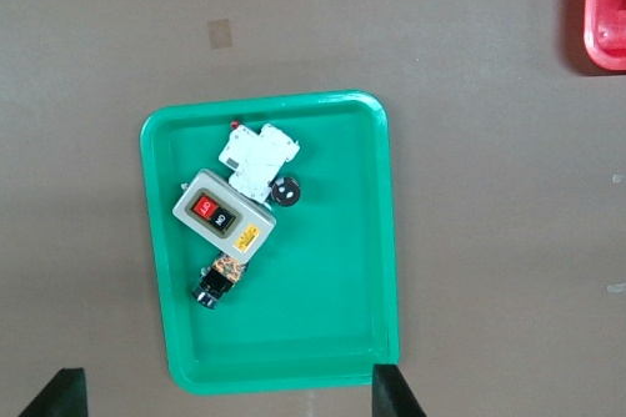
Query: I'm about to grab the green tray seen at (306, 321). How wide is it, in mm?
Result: 260 millimeters
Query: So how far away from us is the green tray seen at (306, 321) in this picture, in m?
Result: 0.571 meters
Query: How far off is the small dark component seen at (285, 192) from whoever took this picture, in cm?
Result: 49.7 centimeters
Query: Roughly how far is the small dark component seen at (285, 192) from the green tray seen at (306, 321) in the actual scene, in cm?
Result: 17.1 centimeters
